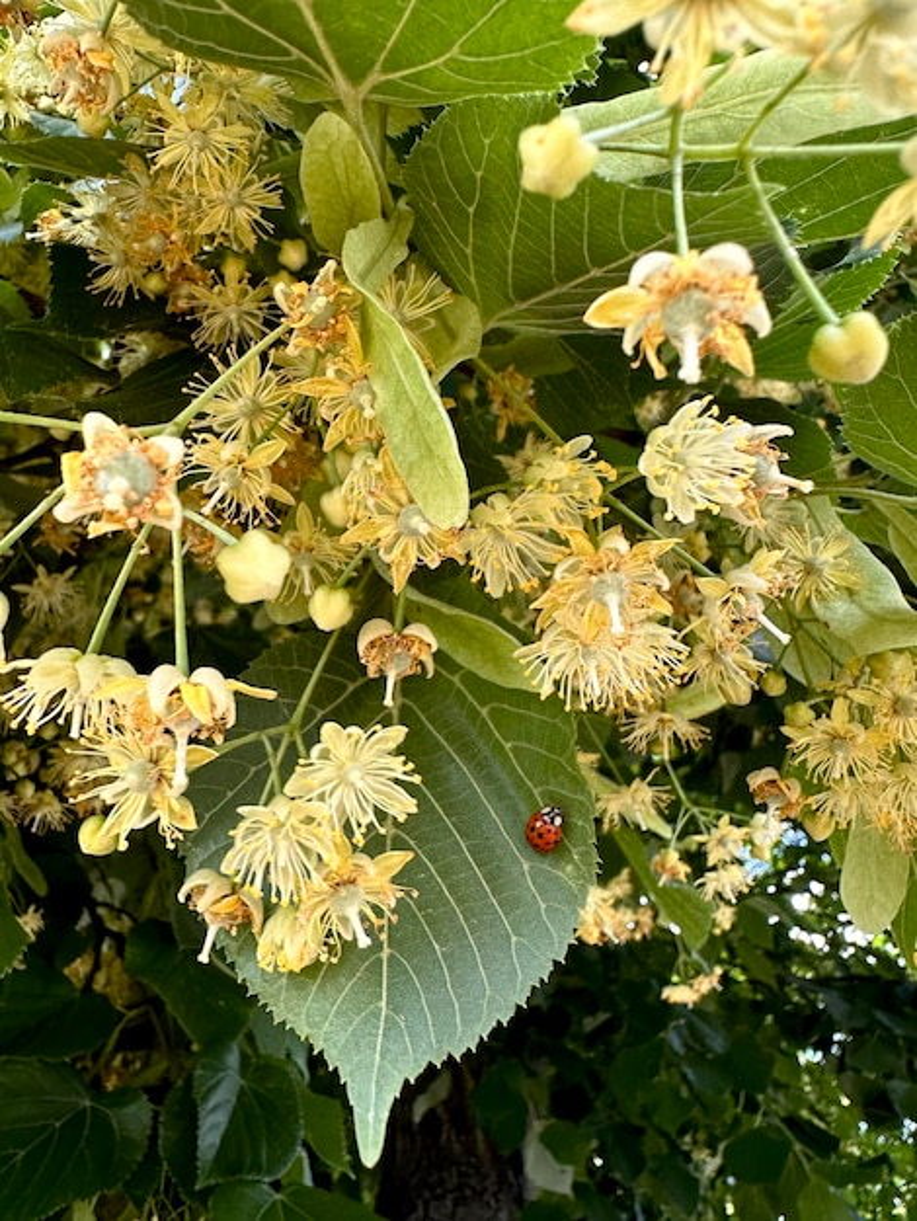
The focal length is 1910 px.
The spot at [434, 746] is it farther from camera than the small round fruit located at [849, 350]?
Yes.

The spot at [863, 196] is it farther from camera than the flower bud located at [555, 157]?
Yes.

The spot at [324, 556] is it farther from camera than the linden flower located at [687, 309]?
Yes.

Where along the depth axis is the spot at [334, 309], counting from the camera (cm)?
19.7 cm or so.

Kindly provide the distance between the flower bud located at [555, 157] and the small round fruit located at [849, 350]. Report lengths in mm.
Just about 30 mm.

